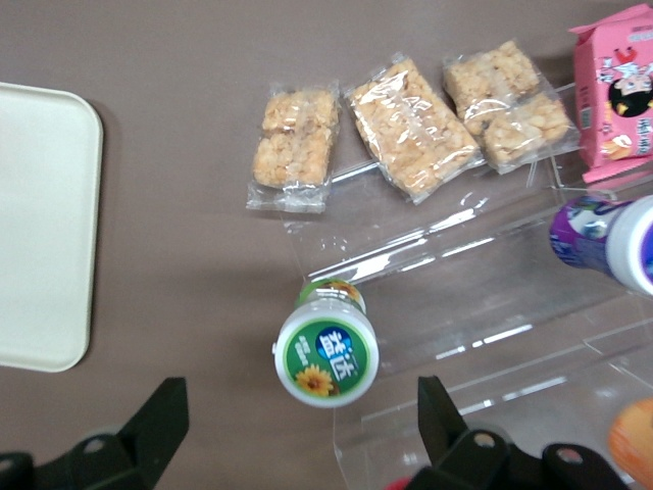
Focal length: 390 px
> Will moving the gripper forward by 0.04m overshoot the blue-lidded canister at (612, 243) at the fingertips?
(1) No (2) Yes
(1)
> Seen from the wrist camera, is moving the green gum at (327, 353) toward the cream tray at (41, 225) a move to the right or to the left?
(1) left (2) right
(1)
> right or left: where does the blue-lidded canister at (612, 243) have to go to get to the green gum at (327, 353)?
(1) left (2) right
(1)
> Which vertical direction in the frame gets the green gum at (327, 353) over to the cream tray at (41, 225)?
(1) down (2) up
(2)
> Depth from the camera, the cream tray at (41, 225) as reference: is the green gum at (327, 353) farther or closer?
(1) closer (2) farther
(1)
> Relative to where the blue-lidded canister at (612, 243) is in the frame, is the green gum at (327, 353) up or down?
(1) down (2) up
(1)
